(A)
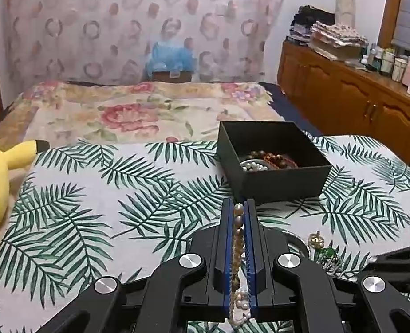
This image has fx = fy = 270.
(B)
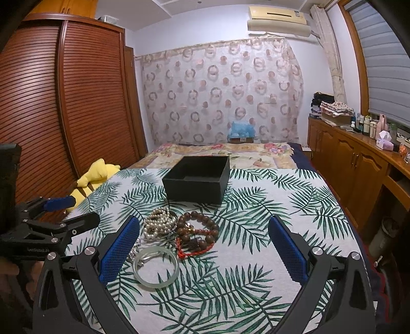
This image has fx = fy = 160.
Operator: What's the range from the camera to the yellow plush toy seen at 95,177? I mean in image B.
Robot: Approximately 0.687 m.
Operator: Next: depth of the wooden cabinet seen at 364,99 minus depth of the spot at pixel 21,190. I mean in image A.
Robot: About 1.103 m.
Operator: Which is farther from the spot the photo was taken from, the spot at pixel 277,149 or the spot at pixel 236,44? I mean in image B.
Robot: The spot at pixel 236,44 is deeper.
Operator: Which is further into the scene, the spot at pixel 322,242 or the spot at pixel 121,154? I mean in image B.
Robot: The spot at pixel 121,154 sits farther back.
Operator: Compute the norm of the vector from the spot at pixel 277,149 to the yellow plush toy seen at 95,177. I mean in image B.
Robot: It comes to 1.436 m.
